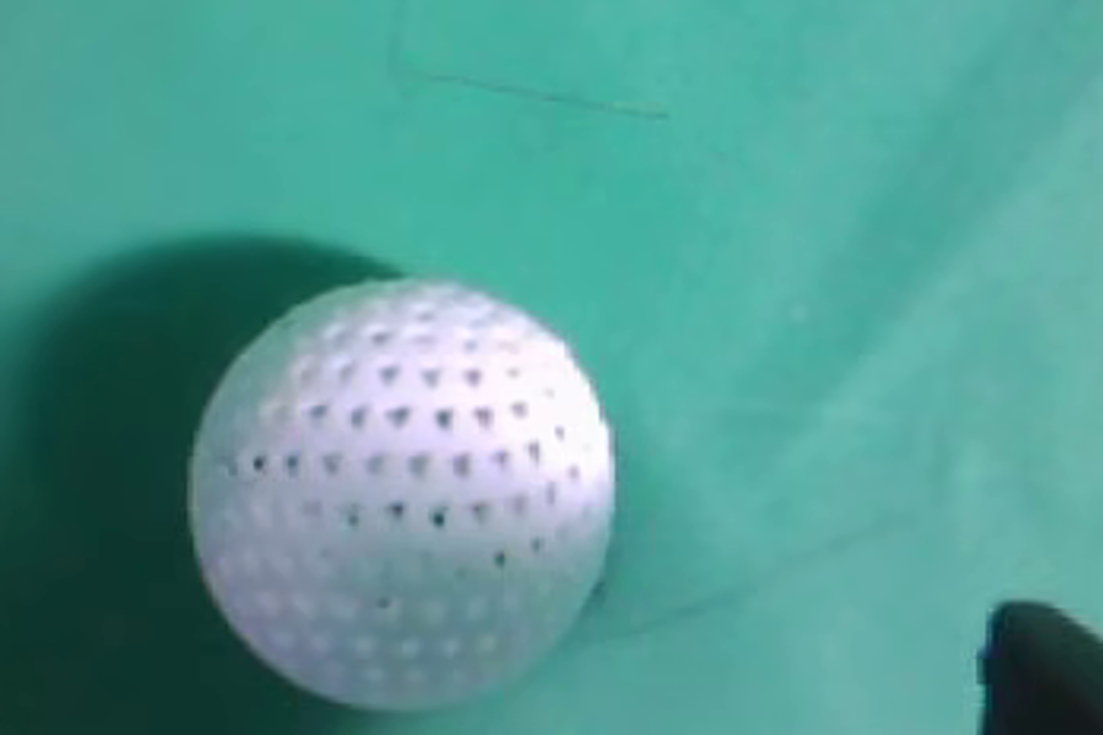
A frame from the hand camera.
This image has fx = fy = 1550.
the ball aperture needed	3.9 cm.
